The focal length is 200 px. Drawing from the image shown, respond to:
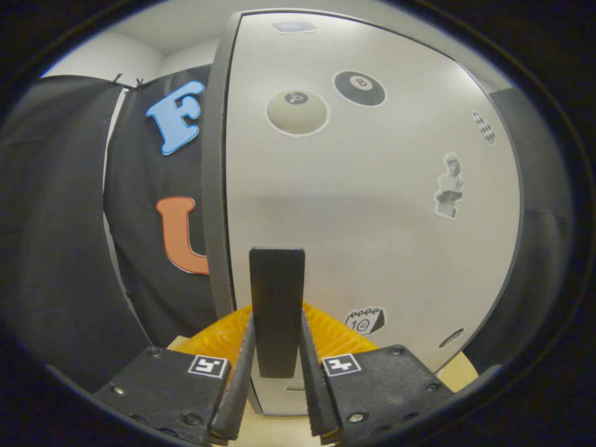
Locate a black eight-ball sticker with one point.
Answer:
[359, 88]

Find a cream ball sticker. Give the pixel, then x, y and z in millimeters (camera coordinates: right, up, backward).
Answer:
[298,112], at (3, 91, -126)

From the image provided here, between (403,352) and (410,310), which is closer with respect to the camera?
(403,352)

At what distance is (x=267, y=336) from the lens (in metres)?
0.11

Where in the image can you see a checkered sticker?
(483, 127)

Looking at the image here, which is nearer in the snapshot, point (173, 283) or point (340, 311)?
point (340, 311)

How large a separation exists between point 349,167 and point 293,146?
0.04 meters

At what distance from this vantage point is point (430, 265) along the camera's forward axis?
0.486ft

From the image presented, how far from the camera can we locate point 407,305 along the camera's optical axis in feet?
0.51

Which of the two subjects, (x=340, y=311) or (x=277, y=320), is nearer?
(x=277, y=320)

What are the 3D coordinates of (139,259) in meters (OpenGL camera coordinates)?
(-0.605, -0.158, -0.598)

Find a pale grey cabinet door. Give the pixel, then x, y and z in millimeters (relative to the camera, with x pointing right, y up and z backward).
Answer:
[363,205], at (47, 14, -139)

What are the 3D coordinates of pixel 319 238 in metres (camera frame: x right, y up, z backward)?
(0.015, -0.012, -0.141)

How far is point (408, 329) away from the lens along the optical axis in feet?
0.53

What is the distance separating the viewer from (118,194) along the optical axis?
22.69 inches

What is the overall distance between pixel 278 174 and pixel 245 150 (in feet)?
0.10

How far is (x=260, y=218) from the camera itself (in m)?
0.14

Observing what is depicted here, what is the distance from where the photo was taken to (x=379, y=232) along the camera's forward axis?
142 millimetres

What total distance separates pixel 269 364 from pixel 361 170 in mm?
179

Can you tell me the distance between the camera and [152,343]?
623mm

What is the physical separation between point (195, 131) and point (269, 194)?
701 mm

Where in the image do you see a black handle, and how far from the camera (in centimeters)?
(275, 303), 10.9 centimeters
